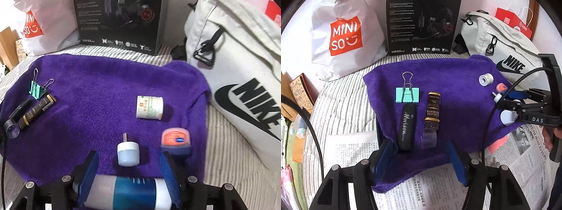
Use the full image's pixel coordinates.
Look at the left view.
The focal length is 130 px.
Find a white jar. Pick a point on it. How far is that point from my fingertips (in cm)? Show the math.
Where the fingertips would meet: at (130, 156), depth ~ 12.9 cm
White jar: at (149, 107), depth ~ 15.4 cm
Forward = object depth - fingertip depth = 15.4 - 12.9 = 2.5 cm
Right of the fingertips ~ 2.3 cm
Down from the fingertips ~ -5.2 cm
Total distance = sqrt(forward**2 + right**2 + down**2) = sqrt(2.5**2 + 2.3**2 + (-5.2)**2) = 6.2 cm
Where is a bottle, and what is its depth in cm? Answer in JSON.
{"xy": [127, 195], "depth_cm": 9.3}
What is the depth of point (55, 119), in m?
0.171
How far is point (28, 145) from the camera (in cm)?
14.8
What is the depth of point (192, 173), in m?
0.112
